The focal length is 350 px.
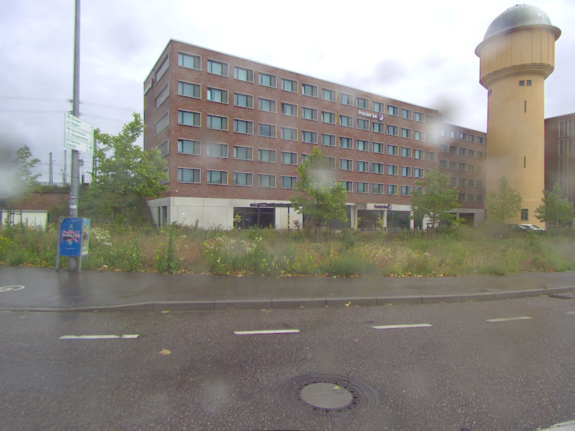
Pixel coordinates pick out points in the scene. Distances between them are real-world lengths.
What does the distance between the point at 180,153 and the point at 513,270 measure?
33.8m

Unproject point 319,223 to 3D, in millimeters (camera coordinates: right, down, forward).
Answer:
(1958, 474, 21564)

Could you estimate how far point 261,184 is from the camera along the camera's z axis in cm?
4359

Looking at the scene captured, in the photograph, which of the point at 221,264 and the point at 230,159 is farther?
the point at 230,159

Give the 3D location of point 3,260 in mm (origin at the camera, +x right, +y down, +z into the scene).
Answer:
(-7337, 1117, 9088)

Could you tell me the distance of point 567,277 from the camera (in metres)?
10.0

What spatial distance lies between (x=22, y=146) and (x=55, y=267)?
17.2 metres

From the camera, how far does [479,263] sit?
10.8m

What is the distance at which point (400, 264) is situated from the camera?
974 cm

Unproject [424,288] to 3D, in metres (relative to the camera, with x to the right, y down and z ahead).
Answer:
(3.79, 1.95, 9.80)

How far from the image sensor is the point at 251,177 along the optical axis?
42.8 meters

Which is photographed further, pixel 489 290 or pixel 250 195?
pixel 250 195

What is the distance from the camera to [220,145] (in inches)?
1608

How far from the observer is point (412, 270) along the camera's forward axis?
9683mm

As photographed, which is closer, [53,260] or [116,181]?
[53,260]

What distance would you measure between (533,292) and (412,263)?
287 cm

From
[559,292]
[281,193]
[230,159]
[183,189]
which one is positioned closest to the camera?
[559,292]

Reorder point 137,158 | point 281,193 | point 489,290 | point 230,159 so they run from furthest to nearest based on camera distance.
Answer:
point 281,193 > point 230,159 > point 137,158 > point 489,290

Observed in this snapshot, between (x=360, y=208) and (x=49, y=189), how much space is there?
138 ft

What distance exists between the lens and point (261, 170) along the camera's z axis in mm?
43599

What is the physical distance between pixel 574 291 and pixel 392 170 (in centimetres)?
5023

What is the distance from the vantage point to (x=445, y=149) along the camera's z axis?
70.9 meters

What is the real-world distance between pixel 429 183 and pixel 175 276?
20110mm
